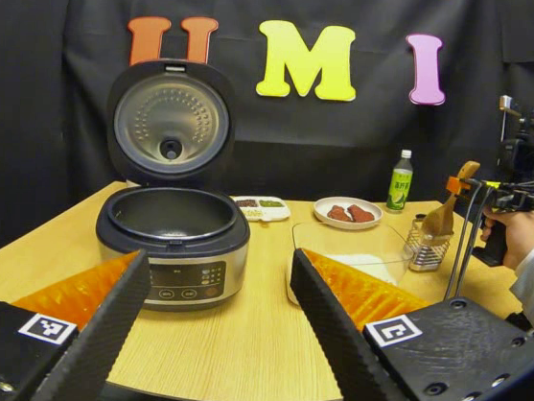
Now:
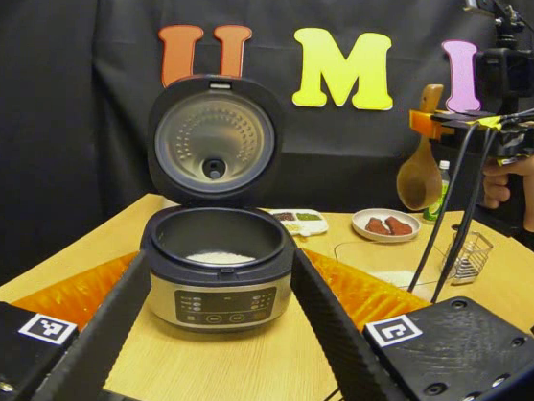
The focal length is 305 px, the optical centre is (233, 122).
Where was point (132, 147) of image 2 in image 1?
[100, 135]
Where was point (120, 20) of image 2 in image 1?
[91, 12]
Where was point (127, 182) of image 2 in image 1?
[95, 170]
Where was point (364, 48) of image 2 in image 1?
[328, 40]
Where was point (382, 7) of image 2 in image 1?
[347, 1]
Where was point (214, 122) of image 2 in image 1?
[170, 103]
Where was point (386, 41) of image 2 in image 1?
[351, 34]
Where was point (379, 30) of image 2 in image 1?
[343, 23]
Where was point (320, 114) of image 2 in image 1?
[283, 104]
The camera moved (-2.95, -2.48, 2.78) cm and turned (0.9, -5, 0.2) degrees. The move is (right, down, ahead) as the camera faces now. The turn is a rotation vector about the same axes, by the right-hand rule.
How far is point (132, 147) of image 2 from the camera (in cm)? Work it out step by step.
Same point in image 1: (100, 135)
Lens distortion: too large to triangulate
Depth by eye ≈ 101.8 cm
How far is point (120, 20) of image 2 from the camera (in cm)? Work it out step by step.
Same point in image 1: (91, 12)
Lens distortion: too large to triangulate
Depth by eye ≈ 100.5 cm
